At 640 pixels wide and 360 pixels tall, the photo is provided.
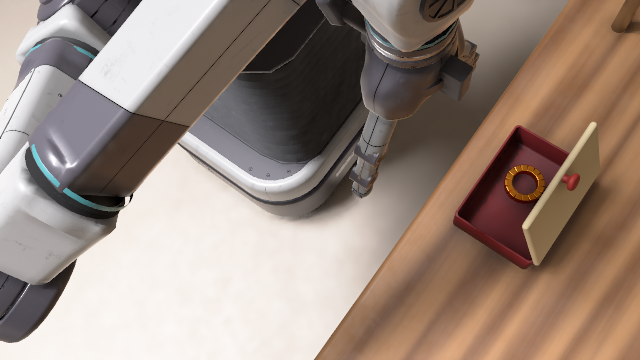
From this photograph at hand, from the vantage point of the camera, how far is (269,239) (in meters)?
1.60

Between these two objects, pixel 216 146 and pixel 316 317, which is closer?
pixel 216 146

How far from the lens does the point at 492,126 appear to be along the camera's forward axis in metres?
0.84

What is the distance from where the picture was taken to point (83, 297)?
1621 mm

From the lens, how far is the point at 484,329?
757mm

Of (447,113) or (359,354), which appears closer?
(359,354)

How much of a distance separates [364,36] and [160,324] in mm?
894

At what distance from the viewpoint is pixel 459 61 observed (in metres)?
0.41

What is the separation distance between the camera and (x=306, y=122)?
1.20 m

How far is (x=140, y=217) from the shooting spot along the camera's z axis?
5.487 feet

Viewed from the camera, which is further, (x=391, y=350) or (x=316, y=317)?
(x=316, y=317)

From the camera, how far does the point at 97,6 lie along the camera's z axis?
2.125 ft

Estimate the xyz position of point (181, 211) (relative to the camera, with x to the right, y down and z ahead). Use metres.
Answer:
(-0.379, 0.086, 1.662)

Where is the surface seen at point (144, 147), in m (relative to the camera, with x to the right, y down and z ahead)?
(-0.114, -0.021, 0.394)

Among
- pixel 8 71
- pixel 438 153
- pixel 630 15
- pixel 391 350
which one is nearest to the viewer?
pixel 391 350

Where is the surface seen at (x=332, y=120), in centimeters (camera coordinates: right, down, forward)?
(2.7, -13.1, 133.7)

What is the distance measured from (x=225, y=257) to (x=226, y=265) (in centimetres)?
2.2

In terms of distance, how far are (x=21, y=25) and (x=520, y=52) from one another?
60.45 inches

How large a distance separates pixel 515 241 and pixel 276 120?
0.53 meters

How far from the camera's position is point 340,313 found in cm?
151.7

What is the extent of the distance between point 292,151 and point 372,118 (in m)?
0.87

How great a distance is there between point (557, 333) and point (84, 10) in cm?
66.1

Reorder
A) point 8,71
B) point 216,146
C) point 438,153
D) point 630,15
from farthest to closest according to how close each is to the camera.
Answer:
point 8,71, point 438,153, point 216,146, point 630,15
